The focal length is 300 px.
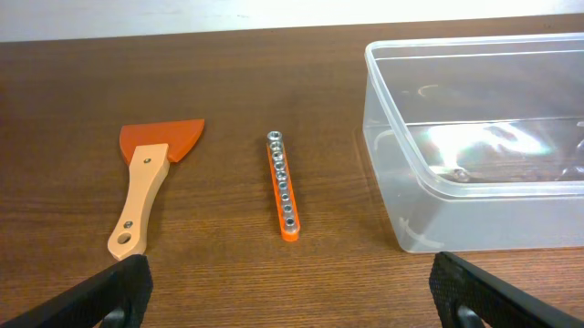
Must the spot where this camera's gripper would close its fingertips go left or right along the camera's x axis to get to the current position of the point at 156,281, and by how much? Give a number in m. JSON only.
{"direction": "left", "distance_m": 0.105}

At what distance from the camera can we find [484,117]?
350mm

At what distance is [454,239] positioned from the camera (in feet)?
0.747

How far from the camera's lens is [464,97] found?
1.086ft

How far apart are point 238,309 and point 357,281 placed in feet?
0.297

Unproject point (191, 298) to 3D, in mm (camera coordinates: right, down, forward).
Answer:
(-76, 99, 219)

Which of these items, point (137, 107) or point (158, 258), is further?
point (137, 107)

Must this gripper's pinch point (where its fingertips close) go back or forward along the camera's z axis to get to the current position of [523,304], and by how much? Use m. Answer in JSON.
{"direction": "back", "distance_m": 0.034}

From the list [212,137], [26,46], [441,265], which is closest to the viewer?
[441,265]

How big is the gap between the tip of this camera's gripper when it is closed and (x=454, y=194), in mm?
135

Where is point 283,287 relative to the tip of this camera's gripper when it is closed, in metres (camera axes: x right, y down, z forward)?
(-0.007, 0.059, 0.129)

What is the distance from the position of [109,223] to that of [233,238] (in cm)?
11.5

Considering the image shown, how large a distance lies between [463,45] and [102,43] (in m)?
0.579

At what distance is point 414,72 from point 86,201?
1.159 feet

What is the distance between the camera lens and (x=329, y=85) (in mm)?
420

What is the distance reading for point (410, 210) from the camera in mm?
218

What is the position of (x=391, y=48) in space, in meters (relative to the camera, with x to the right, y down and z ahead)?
(0.096, -0.115, 0.290)

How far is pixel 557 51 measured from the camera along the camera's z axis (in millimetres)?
294

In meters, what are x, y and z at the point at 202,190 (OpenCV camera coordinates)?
(-0.090, 0.025, 0.290)

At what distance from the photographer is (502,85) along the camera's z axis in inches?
12.62

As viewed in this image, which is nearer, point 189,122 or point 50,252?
point 50,252

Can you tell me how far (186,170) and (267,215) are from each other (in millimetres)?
105

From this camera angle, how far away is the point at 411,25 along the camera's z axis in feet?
1.845

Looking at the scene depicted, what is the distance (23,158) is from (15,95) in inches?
6.25

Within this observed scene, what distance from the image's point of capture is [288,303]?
0.216 meters

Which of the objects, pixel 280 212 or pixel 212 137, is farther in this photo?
pixel 212 137

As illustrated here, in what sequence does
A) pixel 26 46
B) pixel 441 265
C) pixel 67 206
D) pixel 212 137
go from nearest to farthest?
pixel 441 265, pixel 67 206, pixel 212 137, pixel 26 46
